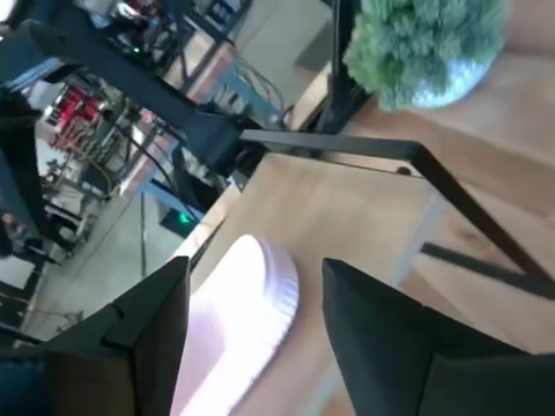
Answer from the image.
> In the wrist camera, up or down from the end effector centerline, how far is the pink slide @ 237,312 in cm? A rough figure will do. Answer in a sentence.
Go 9 cm down.
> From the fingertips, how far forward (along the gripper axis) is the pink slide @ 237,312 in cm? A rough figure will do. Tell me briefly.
Around 10 cm forward.
